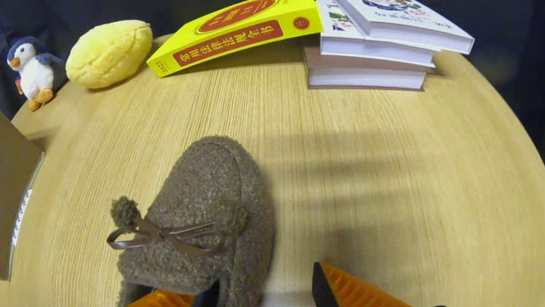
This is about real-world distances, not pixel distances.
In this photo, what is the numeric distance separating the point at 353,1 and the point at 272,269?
1.313ft

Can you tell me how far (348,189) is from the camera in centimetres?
20.5

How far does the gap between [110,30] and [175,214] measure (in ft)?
1.30

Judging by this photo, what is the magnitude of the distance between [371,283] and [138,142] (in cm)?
30.1

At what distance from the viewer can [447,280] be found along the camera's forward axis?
139 mm

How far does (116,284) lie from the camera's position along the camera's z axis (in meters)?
0.17

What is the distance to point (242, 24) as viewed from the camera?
0.28m

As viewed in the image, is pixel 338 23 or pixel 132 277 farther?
pixel 338 23

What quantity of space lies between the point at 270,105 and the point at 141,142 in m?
0.17

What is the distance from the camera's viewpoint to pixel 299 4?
10.47 inches

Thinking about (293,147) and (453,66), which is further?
(453,66)

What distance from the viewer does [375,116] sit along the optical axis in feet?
0.84

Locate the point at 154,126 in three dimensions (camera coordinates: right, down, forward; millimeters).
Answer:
(-149, -40, 290)

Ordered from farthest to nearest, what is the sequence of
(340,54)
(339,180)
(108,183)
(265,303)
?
1. (340,54)
2. (108,183)
3. (339,180)
4. (265,303)

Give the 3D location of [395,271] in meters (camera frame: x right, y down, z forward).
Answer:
(0.097, 0.103, 0.155)

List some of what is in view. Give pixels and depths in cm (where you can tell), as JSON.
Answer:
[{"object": "thin brown bow", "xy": [161, 236]}, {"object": "yellow book", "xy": [237, 29], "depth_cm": 28.6}, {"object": "brown fuzzy shoe", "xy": [207, 218], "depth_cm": 14.1}, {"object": "small penguin toy", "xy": [34, 71]}]

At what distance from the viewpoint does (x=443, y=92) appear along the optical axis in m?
0.28

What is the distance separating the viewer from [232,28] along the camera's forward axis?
0.28m
